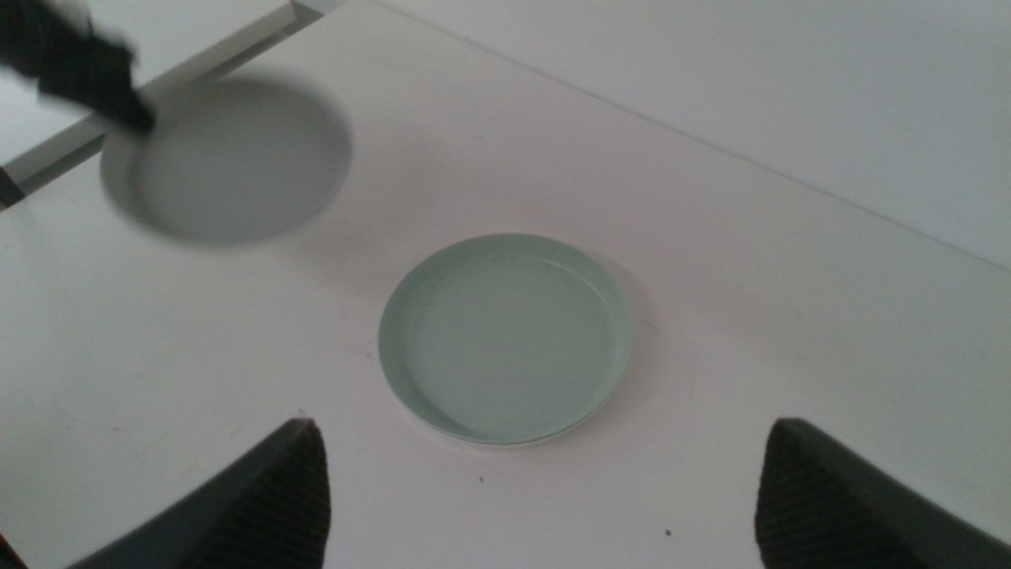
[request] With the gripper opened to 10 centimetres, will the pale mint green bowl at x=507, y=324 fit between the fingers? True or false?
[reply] false
